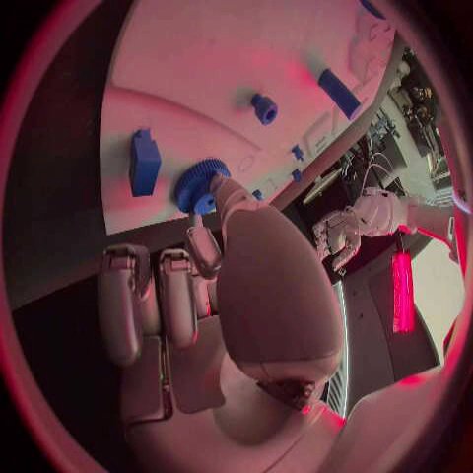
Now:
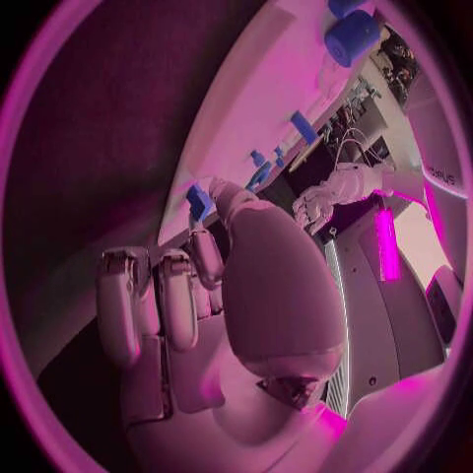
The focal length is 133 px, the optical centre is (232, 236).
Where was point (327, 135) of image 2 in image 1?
[345, 169]
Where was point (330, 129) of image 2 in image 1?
[349, 163]
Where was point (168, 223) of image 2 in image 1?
[115, 195]
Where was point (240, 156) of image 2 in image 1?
[235, 91]
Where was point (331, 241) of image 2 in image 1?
[339, 282]
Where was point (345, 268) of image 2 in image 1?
[351, 313]
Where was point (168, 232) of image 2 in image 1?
[122, 214]
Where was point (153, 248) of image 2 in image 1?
[107, 235]
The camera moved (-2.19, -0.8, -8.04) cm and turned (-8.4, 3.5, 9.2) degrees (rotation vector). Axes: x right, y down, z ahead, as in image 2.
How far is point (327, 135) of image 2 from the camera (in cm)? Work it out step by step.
Match in image 1: (345, 169)
Lens distortion: too large to triangulate
Estimated depth ≈ 106.8 cm
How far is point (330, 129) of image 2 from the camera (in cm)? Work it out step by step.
Match in image 1: (349, 163)
Lens distortion: too large to triangulate
Estimated depth ≈ 94.8 cm
